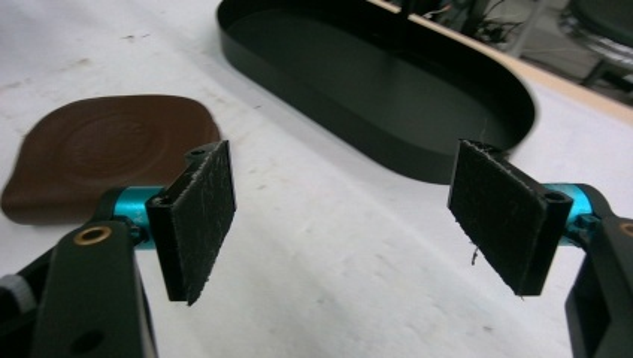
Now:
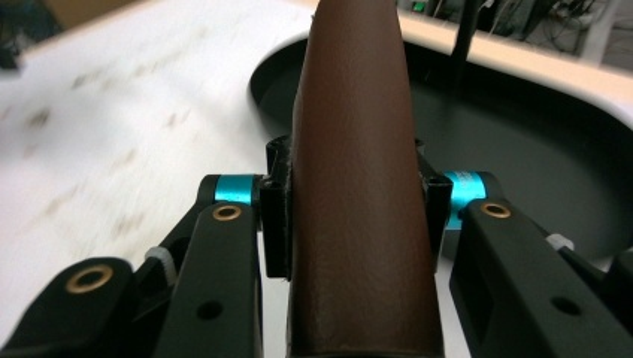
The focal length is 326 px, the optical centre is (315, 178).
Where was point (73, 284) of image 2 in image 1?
on the gripper
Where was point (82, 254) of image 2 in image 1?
hidden
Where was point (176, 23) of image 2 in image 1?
out of view
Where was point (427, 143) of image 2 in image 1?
[372, 81]
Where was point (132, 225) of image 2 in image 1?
hidden
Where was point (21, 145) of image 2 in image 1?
out of view
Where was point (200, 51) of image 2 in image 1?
out of view
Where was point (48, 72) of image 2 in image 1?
out of view
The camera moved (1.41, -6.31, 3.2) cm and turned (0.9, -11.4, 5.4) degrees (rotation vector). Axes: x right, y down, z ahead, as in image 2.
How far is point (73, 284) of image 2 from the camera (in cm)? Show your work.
Match in image 1: it moves with the camera, so can't triangulate
Depth by eye ≈ 5.5 cm
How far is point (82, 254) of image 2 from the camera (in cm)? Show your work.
Match in image 1: hidden, so can't triangulate
Depth by eye ≈ 22.4 cm
